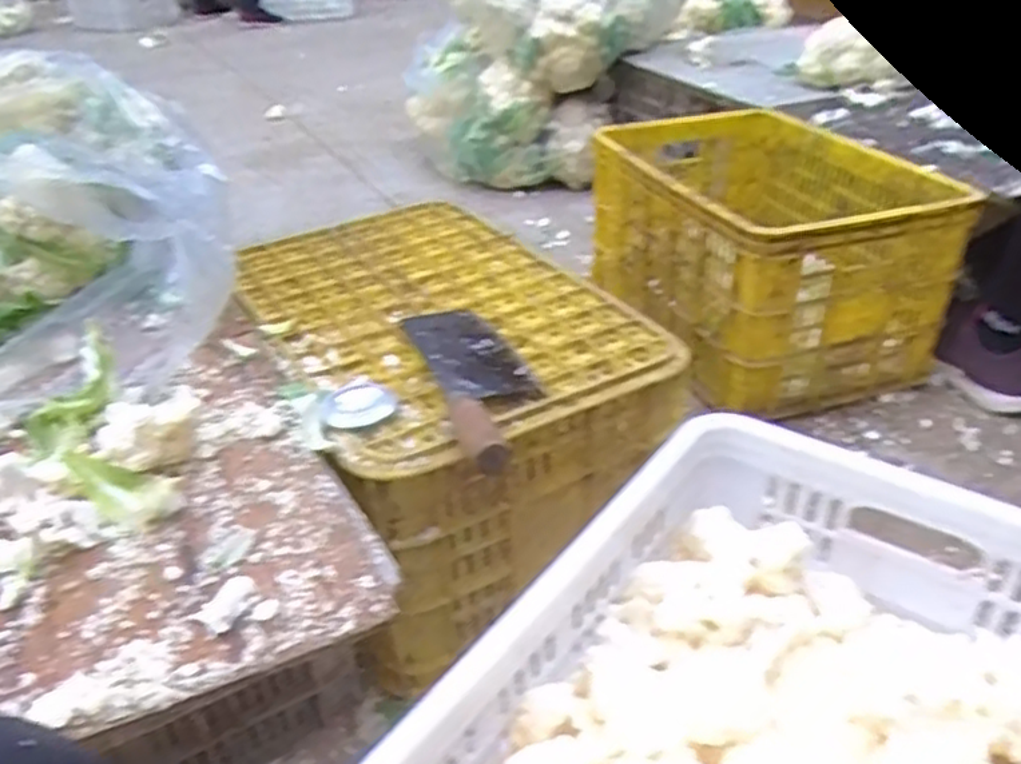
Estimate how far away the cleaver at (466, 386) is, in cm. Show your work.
Edges: (420, 314), (500, 473)
Actual size ≈ 16.0 cm
Size in the image = sqrt((500 - 420)^2 + (473 - 314)^2) = 178 px
Focal length ≈ 840 px
Distance from the camera = focal length * actual size / size in the image = 840 * 16.0 / 178 = 75.5 cm
